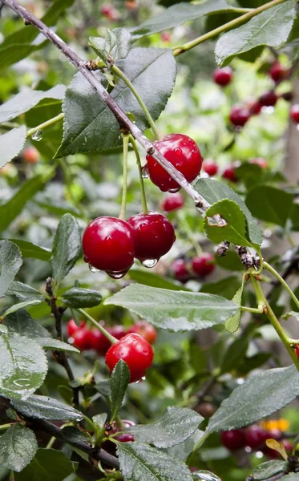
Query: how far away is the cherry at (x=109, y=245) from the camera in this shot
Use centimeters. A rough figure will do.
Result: 31 cm
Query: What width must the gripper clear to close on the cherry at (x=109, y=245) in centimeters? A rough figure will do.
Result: 2 cm
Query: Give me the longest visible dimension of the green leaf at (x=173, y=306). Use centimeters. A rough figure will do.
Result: 4 cm
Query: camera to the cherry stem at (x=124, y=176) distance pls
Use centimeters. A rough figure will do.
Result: 31 cm
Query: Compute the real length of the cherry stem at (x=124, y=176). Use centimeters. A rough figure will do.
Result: 3 cm
